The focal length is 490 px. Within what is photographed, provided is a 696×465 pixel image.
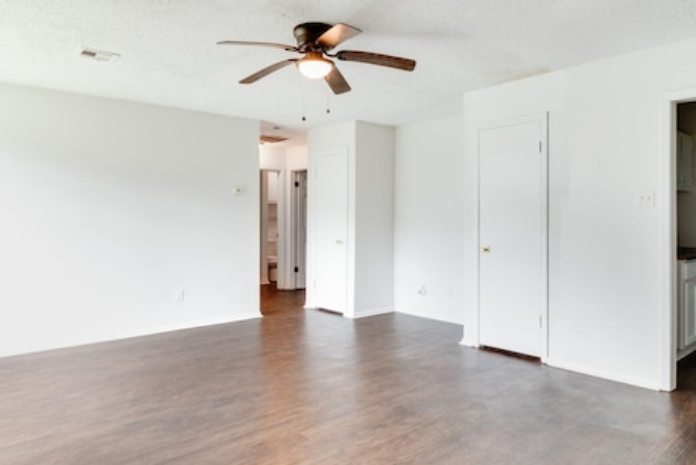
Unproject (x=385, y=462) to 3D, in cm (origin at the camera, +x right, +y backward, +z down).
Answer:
(19, -249, 117)

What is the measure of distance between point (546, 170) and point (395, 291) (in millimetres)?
2917

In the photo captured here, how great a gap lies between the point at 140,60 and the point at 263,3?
152 centimetres

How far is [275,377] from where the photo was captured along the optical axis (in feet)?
12.6

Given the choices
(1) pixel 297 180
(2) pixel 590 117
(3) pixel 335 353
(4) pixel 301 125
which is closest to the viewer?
(2) pixel 590 117

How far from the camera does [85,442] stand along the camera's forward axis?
2.79m

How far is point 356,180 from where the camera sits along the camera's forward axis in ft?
19.9

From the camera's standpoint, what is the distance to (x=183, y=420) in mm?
3066

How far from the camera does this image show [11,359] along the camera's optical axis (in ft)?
14.5

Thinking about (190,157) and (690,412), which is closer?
(690,412)

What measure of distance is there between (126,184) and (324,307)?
284 centimetres

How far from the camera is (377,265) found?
6281 mm

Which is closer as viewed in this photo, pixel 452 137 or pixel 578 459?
pixel 578 459

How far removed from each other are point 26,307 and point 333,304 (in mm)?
3304

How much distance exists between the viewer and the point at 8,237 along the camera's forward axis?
4557 millimetres

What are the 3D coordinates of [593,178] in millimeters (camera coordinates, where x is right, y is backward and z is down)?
(1928, -3766, -424)

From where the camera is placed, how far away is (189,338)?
5.14m

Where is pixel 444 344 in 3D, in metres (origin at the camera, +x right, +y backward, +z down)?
(0.95, -4.76, 1.09)

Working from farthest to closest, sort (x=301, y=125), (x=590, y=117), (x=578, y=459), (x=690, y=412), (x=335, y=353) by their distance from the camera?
1. (x=301, y=125)
2. (x=335, y=353)
3. (x=590, y=117)
4. (x=690, y=412)
5. (x=578, y=459)

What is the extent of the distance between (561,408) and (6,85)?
5.28 meters

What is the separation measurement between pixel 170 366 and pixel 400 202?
3.46 metres

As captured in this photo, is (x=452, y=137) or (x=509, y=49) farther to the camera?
(x=452, y=137)

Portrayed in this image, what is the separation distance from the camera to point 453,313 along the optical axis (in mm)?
5717
